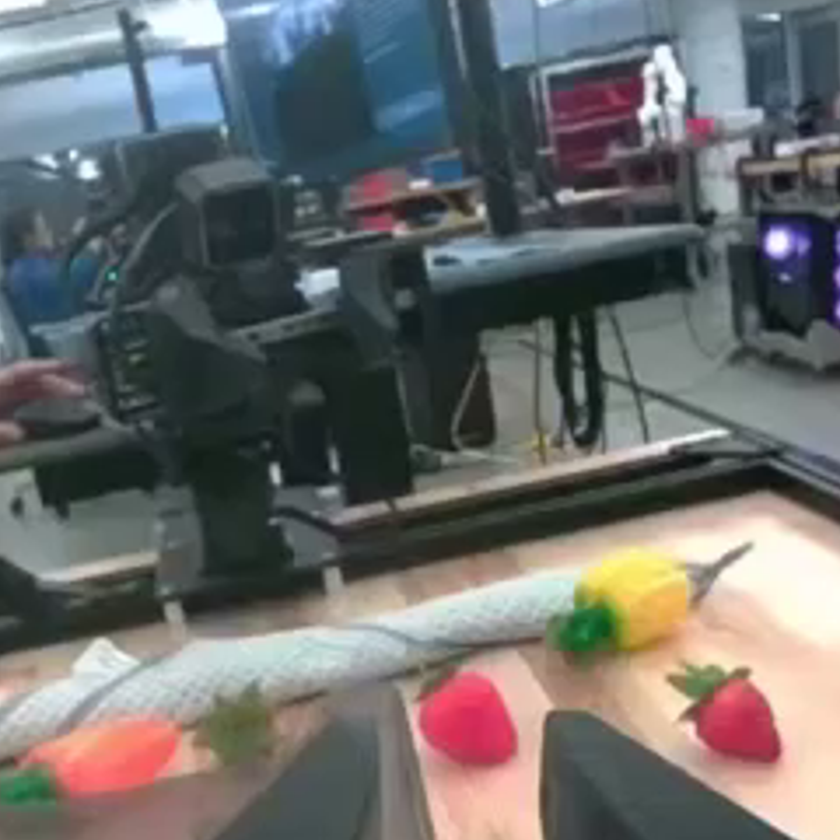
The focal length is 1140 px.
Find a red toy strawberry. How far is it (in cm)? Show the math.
Pixel: (726, 712)
Edges: (698, 667), (761, 760)
Size in pixels = sqrt((761 - 698)^2 + (760 - 667)^2) = 112 px
Real size: about 4.5 cm
Depth = focal length * real size / size in pixels = 1140 * 4.5 / 112 = 45.8 cm
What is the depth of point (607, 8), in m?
5.154
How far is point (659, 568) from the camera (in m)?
0.574
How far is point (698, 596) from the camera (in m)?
0.619
